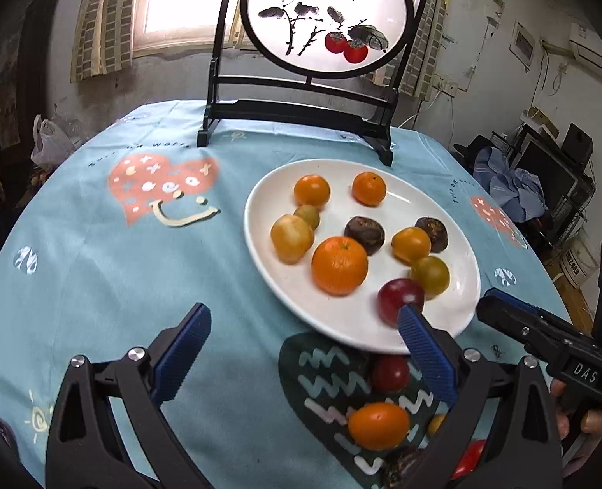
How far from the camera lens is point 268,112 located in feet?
1.297

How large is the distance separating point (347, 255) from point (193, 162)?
0.820 ft

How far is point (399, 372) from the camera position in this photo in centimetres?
14.0

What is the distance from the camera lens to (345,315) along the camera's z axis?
0.600ft

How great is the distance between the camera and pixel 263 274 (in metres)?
0.162

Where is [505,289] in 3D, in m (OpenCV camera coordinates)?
(0.271, 0.063, 0.228)

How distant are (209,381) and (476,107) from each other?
1609 millimetres

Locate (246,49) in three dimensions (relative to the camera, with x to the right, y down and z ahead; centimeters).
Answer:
(-23.0, -79.8, 72.2)

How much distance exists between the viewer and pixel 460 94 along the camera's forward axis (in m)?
0.897

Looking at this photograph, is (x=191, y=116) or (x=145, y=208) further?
(x=191, y=116)

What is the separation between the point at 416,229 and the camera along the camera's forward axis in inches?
8.87

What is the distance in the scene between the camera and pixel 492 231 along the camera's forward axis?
1.067ft

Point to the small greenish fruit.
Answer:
[308, 216]

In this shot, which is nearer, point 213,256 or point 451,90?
point 213,256

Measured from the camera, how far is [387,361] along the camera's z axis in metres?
0.148

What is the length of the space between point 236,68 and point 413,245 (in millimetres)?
1002

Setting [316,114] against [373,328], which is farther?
[316,114]

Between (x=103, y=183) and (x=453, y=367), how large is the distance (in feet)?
1.195
